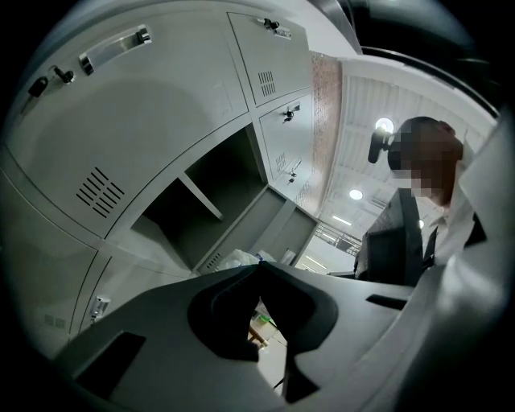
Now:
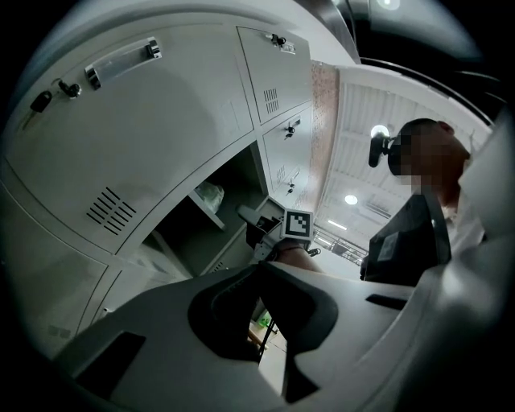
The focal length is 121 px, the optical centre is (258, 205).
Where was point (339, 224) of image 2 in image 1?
[343, 220]
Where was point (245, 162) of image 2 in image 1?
[243, 148]
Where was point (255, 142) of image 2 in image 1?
[251, 124]
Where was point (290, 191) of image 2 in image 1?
[291, 180]
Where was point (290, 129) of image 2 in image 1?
[289, 113]
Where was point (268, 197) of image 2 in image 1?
[267, 185]
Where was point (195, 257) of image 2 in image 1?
[191, 248]
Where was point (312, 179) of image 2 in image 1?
[316, 172]
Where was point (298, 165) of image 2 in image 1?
[300, 155]
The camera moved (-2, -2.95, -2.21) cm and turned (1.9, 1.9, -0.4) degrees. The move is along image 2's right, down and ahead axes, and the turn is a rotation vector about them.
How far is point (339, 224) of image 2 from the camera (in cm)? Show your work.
In image 1: (343, 220)
Lens distortion: too large to triangulate
Depth by eye: about 524.0 cm
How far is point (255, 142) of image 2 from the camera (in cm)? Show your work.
In image 1: (251, 124)
Lens distortion: too large to triangulate
Depth by eye: about 32.8 cm
